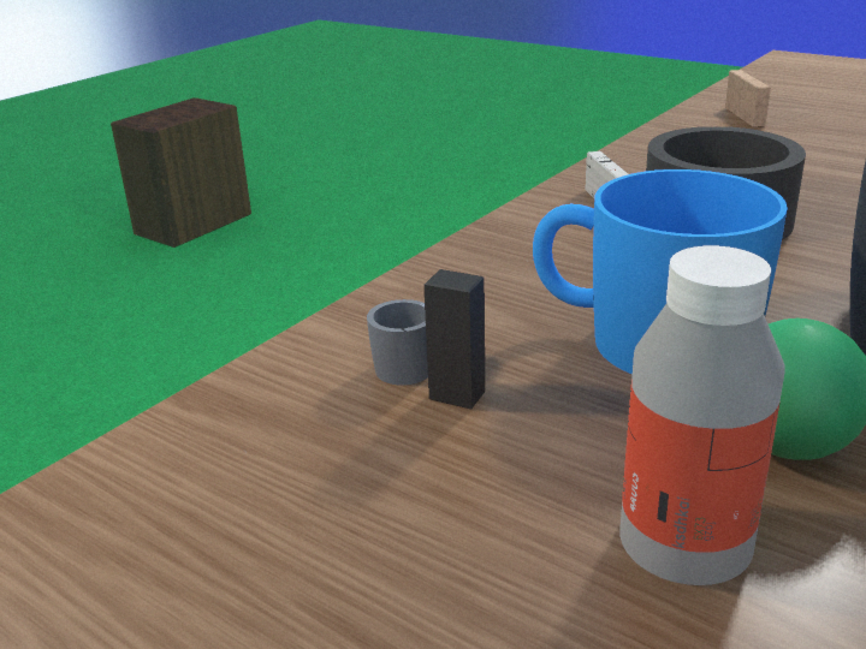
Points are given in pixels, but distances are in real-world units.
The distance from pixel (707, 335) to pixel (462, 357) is 14.3cm.
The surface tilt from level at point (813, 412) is 77 degrees.
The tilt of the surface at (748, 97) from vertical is 0 degrees.
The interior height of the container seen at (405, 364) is 2.3cm.
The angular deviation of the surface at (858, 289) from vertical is 7 degrees.
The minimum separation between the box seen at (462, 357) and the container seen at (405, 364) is 0.7cm.
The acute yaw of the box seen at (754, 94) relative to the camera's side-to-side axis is 84 degrees.
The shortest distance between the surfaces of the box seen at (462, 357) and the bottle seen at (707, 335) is 9.2cm.
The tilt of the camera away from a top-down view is 61 degrees.
